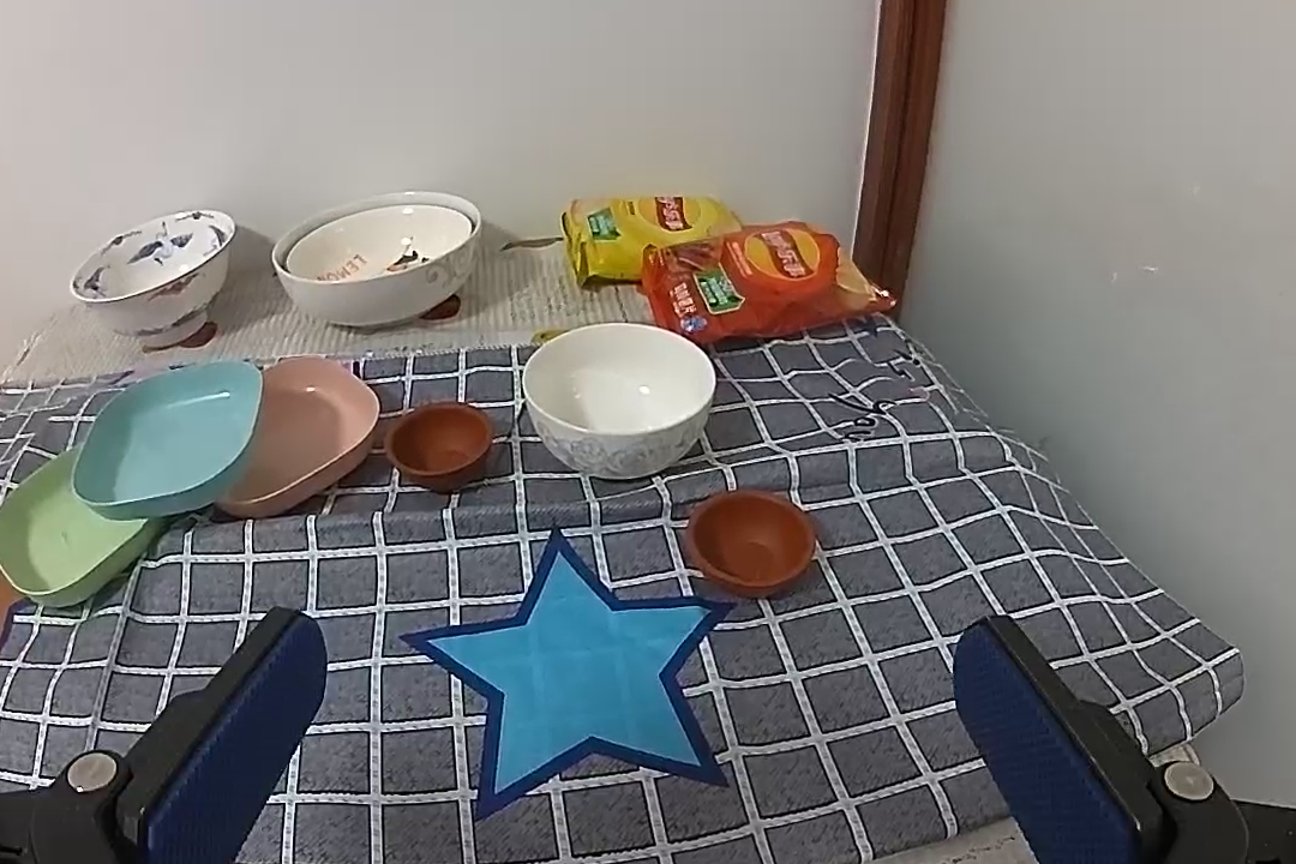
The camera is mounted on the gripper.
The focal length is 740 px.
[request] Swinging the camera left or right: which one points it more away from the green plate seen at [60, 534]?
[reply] right
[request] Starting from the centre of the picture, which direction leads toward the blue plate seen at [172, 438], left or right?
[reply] left
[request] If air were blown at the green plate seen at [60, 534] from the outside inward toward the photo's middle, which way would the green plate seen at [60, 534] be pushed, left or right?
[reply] right
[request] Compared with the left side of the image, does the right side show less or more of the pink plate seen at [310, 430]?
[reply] less
